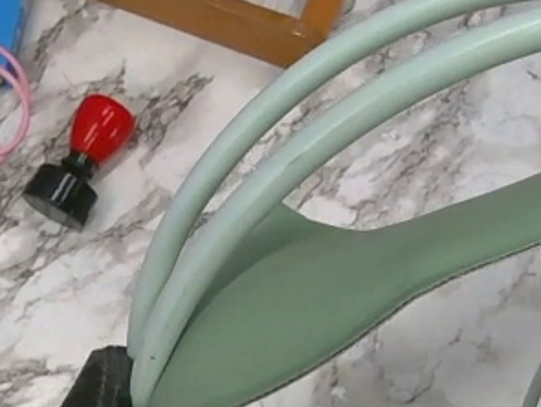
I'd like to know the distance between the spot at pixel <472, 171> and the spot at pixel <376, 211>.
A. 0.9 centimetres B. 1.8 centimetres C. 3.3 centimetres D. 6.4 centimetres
D
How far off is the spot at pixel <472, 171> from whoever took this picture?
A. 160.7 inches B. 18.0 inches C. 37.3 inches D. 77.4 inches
B
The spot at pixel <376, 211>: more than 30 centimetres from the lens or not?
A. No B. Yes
B
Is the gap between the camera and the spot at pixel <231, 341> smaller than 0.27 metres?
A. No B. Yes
B
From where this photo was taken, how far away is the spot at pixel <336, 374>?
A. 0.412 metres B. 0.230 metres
A
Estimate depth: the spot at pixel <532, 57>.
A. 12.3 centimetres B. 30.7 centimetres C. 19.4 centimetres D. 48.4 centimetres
D
